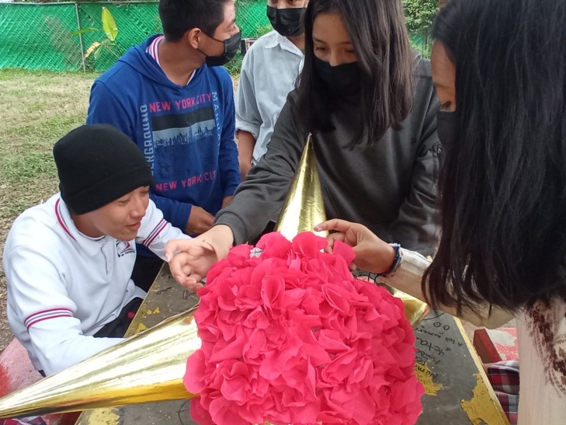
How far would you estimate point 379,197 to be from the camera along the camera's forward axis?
1467 mm

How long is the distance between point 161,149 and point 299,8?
31.0 inches

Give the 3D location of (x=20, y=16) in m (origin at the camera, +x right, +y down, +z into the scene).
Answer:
(-5.18, -3.86, 9.21)

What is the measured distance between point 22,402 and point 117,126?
1.12m

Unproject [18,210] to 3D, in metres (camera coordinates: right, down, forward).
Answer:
(-2.14, -0.01, 3.74)

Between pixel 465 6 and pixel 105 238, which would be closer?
pixel 465 6

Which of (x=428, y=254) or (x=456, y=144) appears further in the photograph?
(x=428, y=254)

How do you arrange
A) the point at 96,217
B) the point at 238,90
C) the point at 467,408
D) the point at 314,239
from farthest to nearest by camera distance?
the point at 238,90 → the point at 96,217 → the point at 467,408 → the point at 314,239

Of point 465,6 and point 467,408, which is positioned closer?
point 465,6

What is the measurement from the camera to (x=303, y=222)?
108 centimetres

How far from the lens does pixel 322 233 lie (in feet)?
3.49

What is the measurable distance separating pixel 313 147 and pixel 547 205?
2.71ft

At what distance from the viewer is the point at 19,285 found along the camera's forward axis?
1174mm

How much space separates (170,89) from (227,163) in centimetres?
44

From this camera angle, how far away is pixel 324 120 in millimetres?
1400

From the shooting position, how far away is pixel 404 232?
57.8 inches

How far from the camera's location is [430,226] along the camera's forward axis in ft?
4.76

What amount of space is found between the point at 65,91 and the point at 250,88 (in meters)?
6.55

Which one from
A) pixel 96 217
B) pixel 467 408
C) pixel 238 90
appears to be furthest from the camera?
pixel 238 90

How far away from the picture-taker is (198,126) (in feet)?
6.19

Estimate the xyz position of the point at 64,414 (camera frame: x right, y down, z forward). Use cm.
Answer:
(-61, 56, 128)

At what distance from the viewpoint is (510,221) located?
649mm

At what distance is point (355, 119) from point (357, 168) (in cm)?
15
